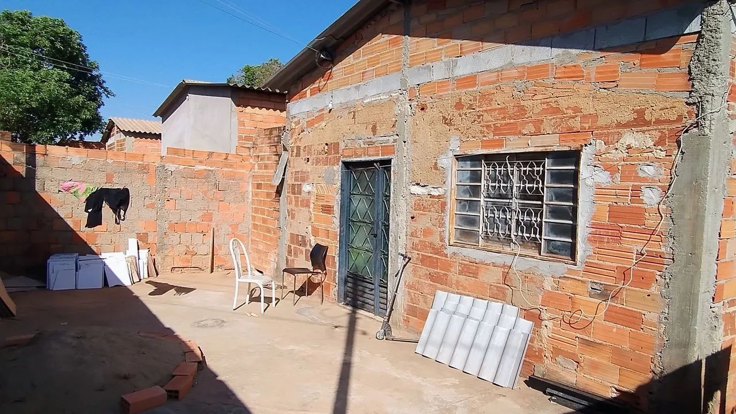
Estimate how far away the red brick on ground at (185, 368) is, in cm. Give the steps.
Edge pixels: (172, 372), (197, 372)
Physical span ~ 21.9 cm
Span in the image = 197 - 172 = 25 px
Focal length ~ 470 px
Distance = focal length * physical span / span in the image = 470 * 21.9 / 25 = 411.7 cm
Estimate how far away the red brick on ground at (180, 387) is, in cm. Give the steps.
Edge pixels: (169, 396), (189, 376)
Physical span ~ 24.0 cm
Span in the image = sqrt((189 - 169)**2 + (396 - 376)**2) = 28 px
Distance = focal length * physical span / span in the image = 470 * 24.0 / 28 = 402.9 cm
